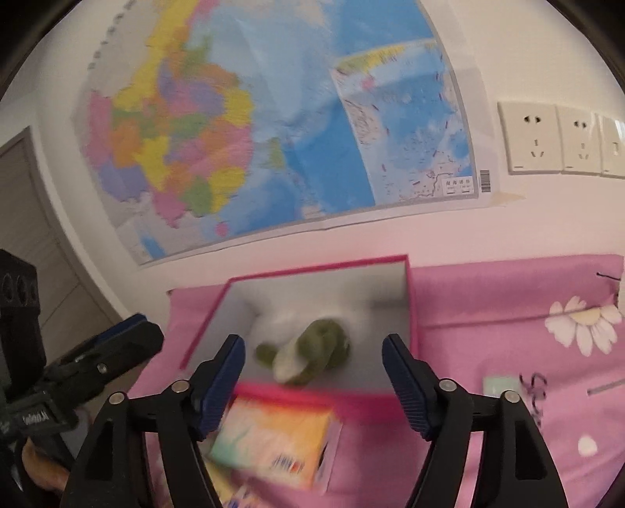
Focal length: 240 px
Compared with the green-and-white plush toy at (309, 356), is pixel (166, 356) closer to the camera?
no
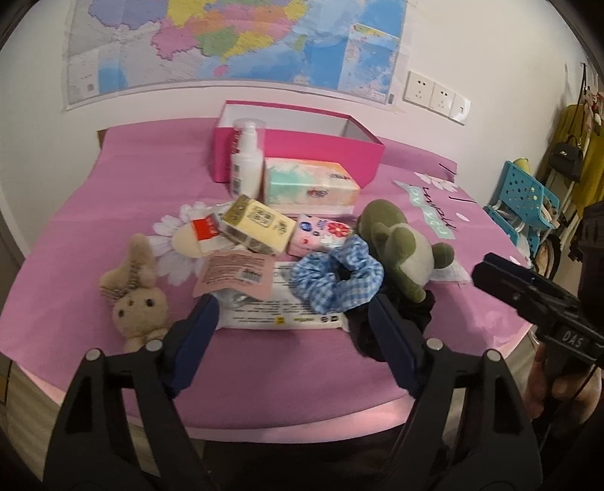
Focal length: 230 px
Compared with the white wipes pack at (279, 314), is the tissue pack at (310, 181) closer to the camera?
no
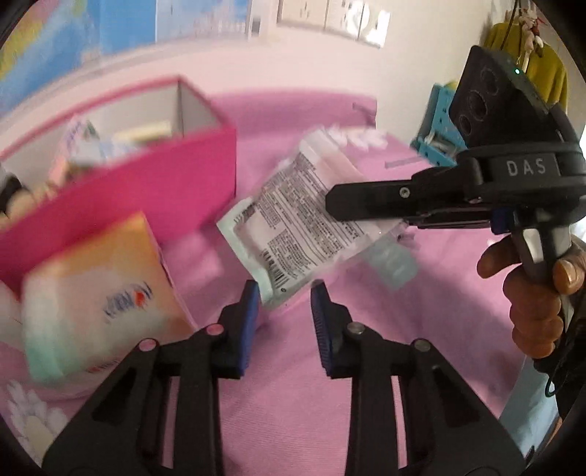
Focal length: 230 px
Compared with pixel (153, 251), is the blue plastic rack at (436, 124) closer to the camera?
no
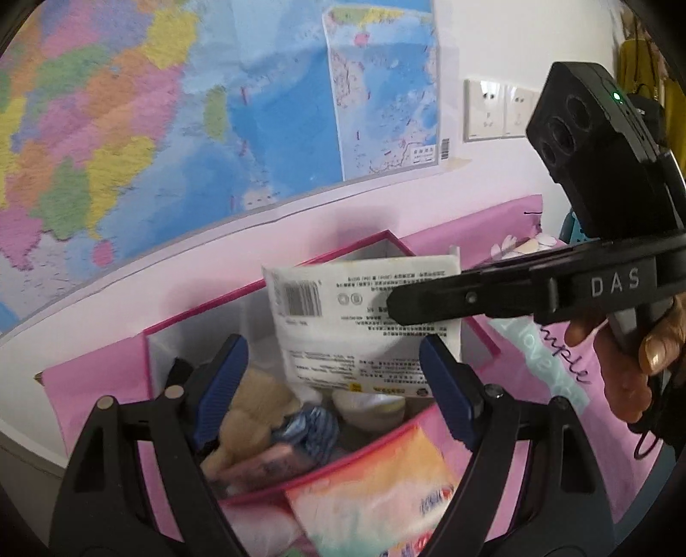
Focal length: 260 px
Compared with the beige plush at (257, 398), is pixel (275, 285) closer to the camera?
yes
